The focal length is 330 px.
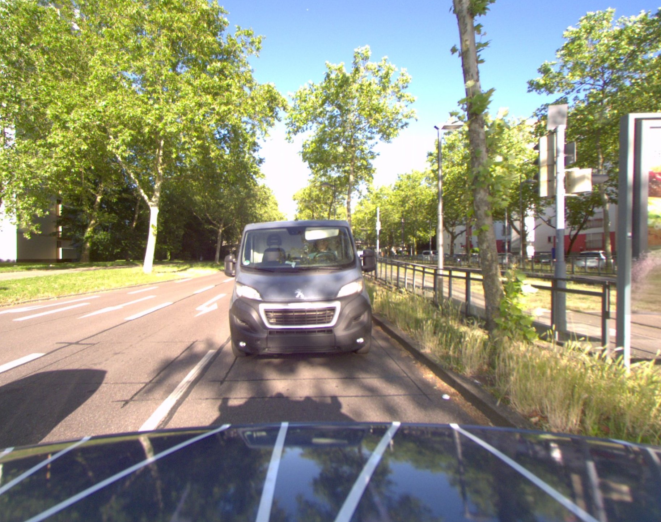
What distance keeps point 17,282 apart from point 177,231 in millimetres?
30488

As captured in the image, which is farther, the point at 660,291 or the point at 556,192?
the point at 556,192

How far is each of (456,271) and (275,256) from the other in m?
22.1

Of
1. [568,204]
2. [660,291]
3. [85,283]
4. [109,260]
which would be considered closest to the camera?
[660,291]

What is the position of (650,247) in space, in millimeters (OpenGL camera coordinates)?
(3003, 134, -3655)

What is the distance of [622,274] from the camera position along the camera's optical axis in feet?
12.4

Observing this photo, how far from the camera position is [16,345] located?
19.2 feet

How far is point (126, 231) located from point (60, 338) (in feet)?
121

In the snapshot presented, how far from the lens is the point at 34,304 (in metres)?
10.5

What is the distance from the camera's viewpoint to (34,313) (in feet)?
30.2

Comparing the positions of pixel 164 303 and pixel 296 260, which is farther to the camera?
pixel 164 303

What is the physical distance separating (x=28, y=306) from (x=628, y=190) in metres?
15.3

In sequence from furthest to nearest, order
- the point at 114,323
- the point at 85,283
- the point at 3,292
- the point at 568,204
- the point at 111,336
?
1. the point at 85,283
2. the point at 3,292
3. the point at 114,323
4. the point at 111,336
5. the point at 568,204

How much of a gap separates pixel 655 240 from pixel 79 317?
11746 mm

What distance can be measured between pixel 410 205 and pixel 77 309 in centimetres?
3940

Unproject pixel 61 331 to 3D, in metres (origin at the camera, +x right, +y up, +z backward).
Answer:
(-6.55, -1.71, -7.09)

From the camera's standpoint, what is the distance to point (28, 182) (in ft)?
45.0

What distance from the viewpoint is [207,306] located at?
35.4ft

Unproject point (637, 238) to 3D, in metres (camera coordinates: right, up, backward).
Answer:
(2.92, 0.23, -3.70)

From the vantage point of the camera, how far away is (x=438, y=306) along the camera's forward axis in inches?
318

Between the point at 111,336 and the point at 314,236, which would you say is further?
the point at 111,336

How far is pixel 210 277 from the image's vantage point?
23.9 metres

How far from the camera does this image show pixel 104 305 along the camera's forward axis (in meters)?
10.8
